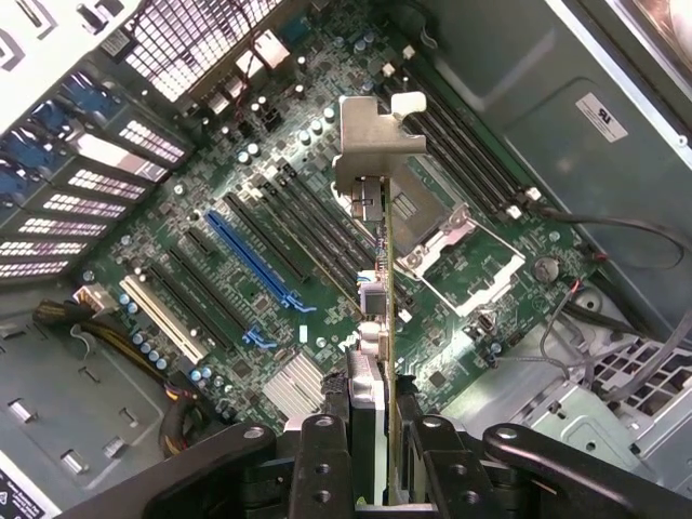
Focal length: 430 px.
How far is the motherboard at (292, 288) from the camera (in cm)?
33.8
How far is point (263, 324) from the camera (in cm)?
33.9
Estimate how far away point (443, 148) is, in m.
0.334
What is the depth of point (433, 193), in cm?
33.5
